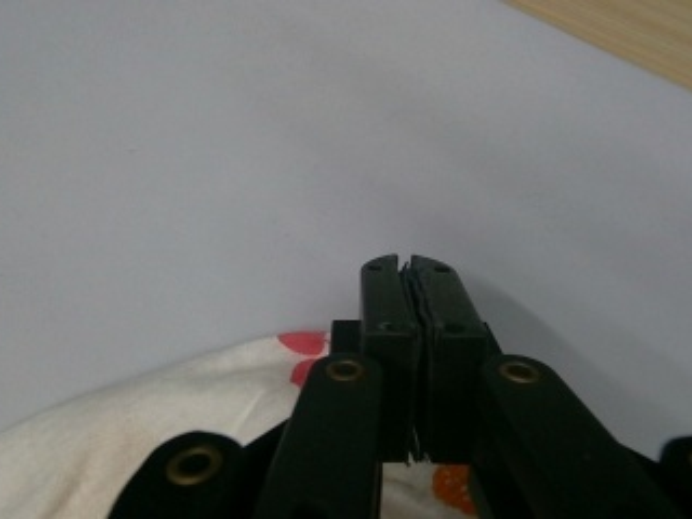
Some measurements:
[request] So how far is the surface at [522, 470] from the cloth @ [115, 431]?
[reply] 10.2 cm
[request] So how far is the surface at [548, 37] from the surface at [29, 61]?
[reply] 19.8 cm
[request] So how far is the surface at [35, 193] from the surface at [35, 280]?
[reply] 3.4 cm
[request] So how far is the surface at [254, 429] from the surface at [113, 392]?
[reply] 5.4 cm
